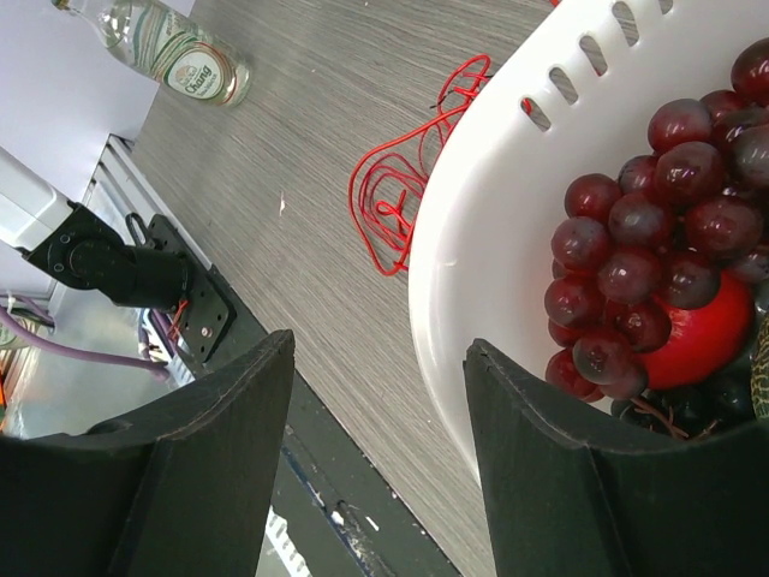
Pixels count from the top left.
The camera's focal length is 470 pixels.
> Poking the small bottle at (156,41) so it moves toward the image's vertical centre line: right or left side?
left
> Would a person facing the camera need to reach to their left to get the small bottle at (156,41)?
no
